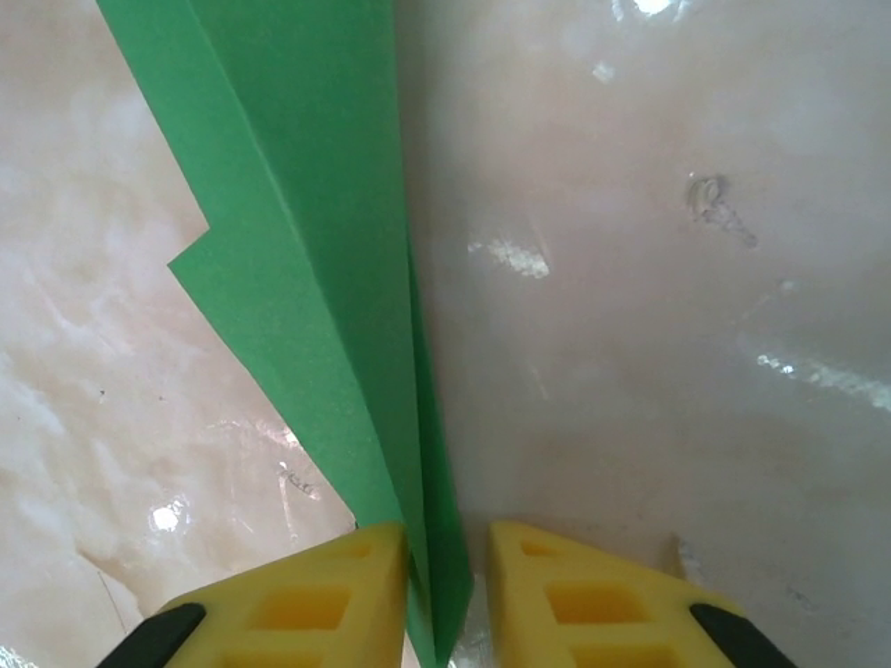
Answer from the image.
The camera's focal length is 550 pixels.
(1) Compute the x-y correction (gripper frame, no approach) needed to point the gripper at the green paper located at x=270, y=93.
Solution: 2.6 cm to the left; 7.0 cm up
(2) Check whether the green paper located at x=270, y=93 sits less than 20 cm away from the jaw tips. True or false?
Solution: true
